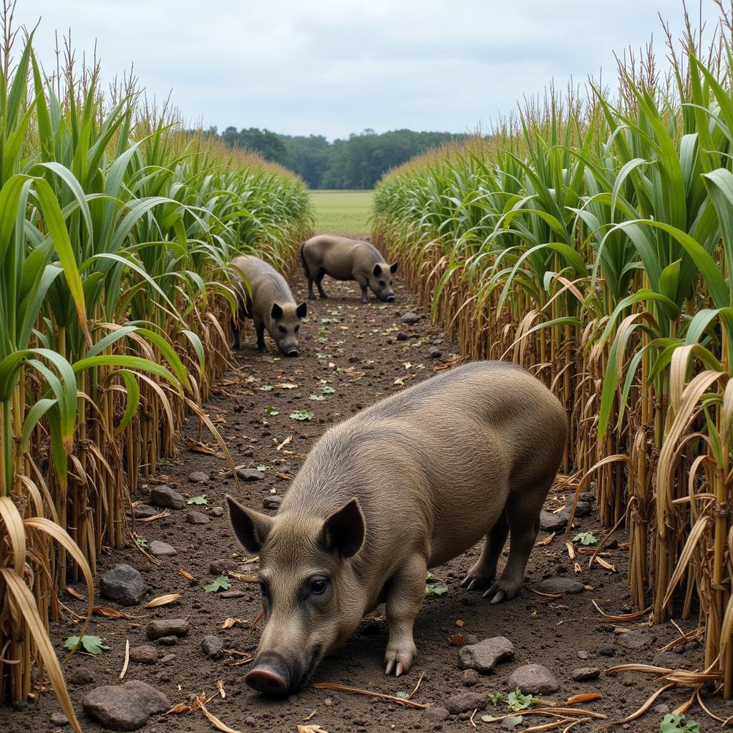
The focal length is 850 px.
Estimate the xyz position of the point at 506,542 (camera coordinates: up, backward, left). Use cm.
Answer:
(-84, -409, -67)

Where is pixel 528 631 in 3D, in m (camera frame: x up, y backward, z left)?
(-0.94, -3.01, -0.57)

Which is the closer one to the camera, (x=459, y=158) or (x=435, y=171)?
(x=459, y=158)

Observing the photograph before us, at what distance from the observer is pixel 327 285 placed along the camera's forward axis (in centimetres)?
1490

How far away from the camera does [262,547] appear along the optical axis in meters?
2.67

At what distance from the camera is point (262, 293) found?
325 inches

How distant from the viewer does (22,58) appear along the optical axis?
245cm

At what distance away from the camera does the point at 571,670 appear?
267 cm

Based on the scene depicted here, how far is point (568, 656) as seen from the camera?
9.11ft

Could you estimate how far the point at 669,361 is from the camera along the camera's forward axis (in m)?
2.69

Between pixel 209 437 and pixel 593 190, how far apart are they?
2.87 meters

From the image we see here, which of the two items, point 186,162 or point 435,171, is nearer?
point 186,162

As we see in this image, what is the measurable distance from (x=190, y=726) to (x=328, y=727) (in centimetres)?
39

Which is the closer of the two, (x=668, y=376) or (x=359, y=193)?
(x=668, y=376)

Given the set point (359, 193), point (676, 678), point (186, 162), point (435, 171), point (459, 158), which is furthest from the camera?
point (359, 193)

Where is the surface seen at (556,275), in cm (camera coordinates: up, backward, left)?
(43, -403, -90)

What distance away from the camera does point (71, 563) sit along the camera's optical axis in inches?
129

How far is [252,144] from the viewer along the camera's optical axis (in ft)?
154

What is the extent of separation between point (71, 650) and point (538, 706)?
144cm

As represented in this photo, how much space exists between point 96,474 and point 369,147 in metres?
69.5

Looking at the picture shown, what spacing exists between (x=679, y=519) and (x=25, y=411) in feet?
7.27

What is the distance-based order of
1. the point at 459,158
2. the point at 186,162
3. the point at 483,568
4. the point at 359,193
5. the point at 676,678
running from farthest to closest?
1. the point at 359,193
2. the point at 459,158
3. the point at 186,162
4. the point at 483,568
5. the point at 676,678

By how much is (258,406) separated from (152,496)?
216 cm
